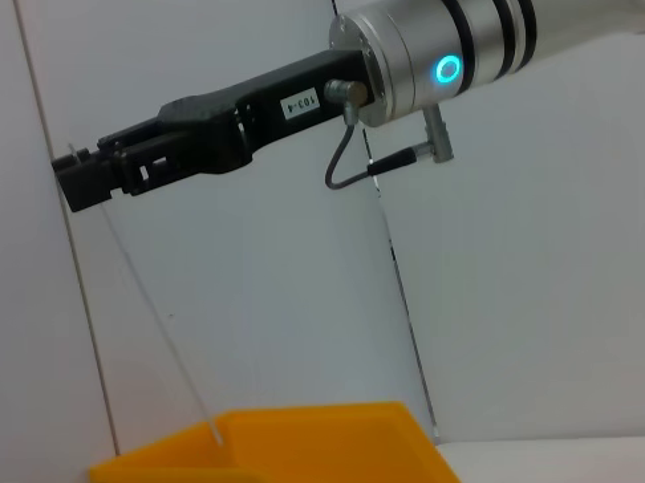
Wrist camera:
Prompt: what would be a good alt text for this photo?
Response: a robot arm with a black gripper holds a thin, pale stick in front of white panels.

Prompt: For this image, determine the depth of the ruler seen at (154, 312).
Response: About 64.8 cm.

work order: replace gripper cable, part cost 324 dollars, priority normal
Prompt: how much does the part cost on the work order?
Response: the part costs 324 dollars.

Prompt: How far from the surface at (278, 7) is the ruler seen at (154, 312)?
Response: About 36.6 cm.

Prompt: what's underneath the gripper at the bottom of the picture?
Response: a yellow-orange bin is below the gripper.

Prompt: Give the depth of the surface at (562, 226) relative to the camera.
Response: About 79.6 cm.

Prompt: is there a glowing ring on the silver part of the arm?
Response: yes, there is.

